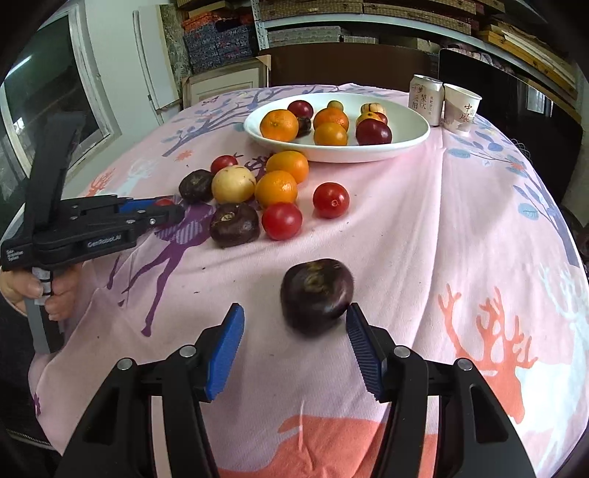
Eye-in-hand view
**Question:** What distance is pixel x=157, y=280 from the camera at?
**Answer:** Approximately 16.4 centimetres

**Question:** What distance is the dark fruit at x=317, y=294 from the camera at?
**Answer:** Approximately 11.5 centimetres

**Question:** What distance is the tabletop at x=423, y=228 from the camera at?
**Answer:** Approximately 16.5 centimetres

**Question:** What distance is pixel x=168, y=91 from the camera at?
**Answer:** Approximately 104.3 centimetres

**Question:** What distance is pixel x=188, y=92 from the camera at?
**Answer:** Approximately 109.4 centimetres

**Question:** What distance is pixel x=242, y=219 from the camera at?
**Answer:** Approximately 17.0 centimetres

